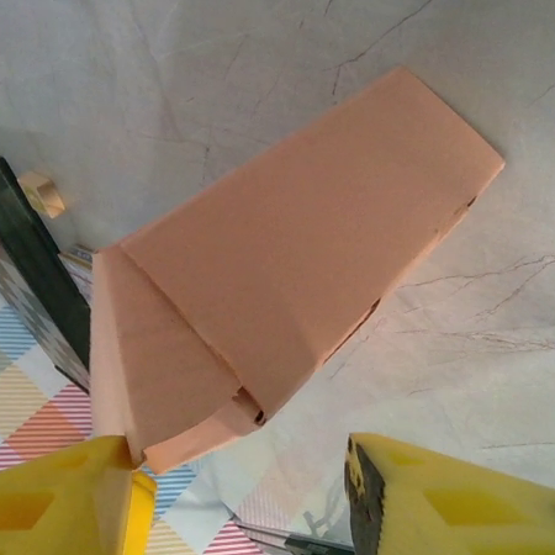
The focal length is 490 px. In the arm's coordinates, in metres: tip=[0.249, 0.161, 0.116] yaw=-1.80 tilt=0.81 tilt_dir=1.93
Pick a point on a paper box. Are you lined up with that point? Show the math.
Paper box: at (223, 304)
Spot straight below the gripper: (472, 185)
Gap right in the image ≈ -0.017 m
Gap up in the image ≈ 0.019 m (as if seen from straight overhead; perspective puts the point's pixel below the landing spot)
Image right, in the arm's axes = (cos(yaw), sin(yaw)) = (cos(-1.80), sin(-1.80)) = (-0.227, -0.974)
Image up, in the arm's axes = (-sin(yaw), cos(yaw)) = (0.974, -0.227)
Move = gap right * image right + gap up * image up = -0.017 * (-0.227, -0.974) + 0.019 * (0.974, -0.227) = (0.022, 0.012) m
Goal = tip + move = (0.249, 0.161) + (0.022, 0.012) = (0.271, 0.173) m
Distance to move = sqrt(0.022^2 + 0.012^2) = 0.025 m
Lined up (within 0.02 m)? 0.025 >= 0.02, so no
